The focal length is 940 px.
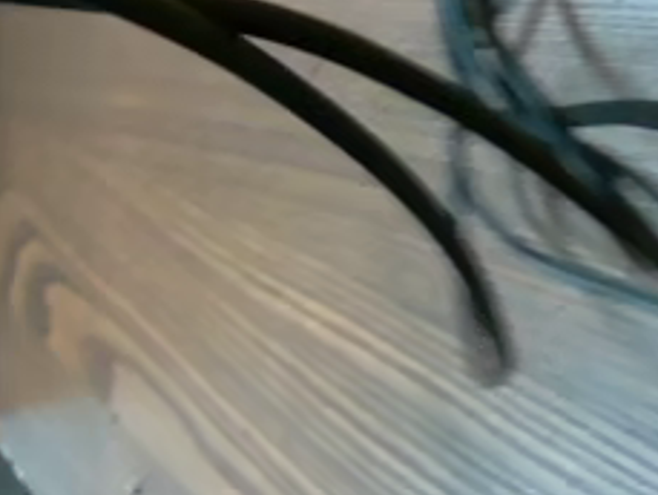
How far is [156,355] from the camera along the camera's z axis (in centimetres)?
51.0

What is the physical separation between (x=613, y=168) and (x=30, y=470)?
2.082ft

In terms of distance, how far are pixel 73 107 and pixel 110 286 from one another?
0.112 meters

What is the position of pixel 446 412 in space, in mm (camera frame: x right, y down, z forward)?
(39, 54, 299)

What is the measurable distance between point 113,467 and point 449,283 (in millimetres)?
361

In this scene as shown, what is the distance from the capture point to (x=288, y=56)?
1.189 ft

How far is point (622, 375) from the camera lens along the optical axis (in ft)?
0.766

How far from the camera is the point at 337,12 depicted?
33.4 centimetres

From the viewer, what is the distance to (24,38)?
0.660 meters

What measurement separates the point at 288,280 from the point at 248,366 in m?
0.058

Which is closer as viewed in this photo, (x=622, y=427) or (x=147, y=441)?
(x=622, y=427)

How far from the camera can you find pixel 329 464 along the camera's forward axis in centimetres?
36.6

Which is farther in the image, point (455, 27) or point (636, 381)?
point (455, 27)

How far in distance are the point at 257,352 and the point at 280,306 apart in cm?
3.2

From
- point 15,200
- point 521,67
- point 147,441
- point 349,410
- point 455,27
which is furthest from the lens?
point 15,200

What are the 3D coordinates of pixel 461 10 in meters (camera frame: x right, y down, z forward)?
(0.040, -0.071, 0.277)

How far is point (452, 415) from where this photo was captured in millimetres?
297

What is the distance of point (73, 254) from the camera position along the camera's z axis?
0.613 meters

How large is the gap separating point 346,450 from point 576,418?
0.125m

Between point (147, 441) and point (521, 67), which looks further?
point (147, 441)

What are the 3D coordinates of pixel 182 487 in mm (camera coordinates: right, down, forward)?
(-73, 125, 496)

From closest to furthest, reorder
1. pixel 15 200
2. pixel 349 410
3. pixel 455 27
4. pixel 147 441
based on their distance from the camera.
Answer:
pixel 455 27 < pixel 349 410 < pixel 147 441 < pixel 15 200

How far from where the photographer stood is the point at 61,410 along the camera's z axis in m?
0.671
